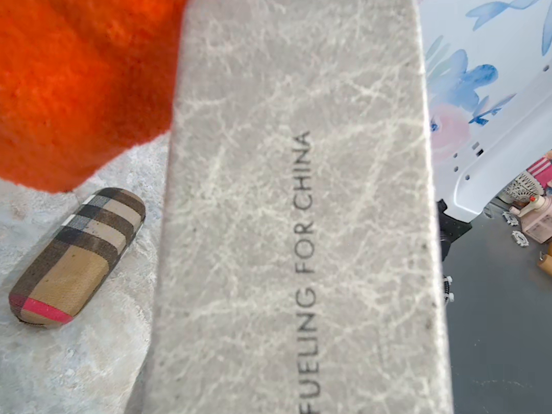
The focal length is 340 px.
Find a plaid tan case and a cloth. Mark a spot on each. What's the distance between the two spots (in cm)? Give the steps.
Plaid tan case: at (76, 257), depth ≈ 33.1 cm
Cloth: at (2, 55), depth ≈ 9.1 cm
Offset in the image plane ≈ 15.1 cm
Depth offset = 33.1 - 9.1 = 24.0 cm
Distance = √(offset in the image plane² + depth offset²) = √(15.1² + 24.0²) = 28.4 cm
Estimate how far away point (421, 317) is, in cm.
7.3
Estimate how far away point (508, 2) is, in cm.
54.5
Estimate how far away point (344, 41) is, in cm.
9.0
